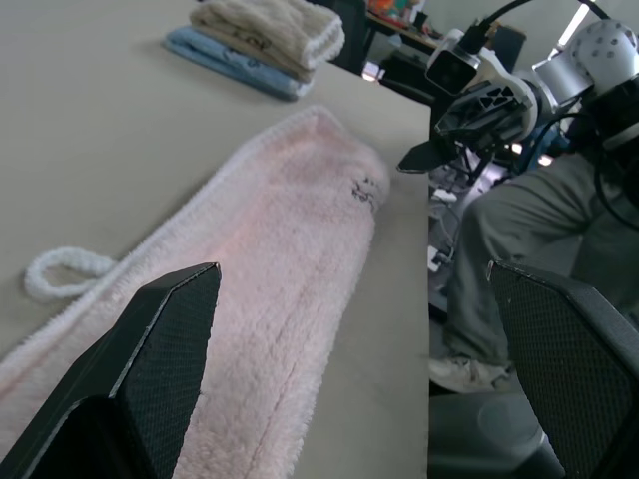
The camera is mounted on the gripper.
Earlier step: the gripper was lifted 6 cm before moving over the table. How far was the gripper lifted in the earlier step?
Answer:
The gripper was lifted 6 cm.
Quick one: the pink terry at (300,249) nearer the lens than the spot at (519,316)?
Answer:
nope
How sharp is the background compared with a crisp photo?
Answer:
Soft and slightly blurry.
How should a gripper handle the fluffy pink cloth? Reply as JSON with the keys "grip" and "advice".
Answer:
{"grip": "gentle pinch", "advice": "Grasp an edge or corner and lift slowly so the fabric does not bunch up."}
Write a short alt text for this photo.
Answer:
A robot gripper hovers near a fluffy pink towel on a table, with more towels stacked behind it.
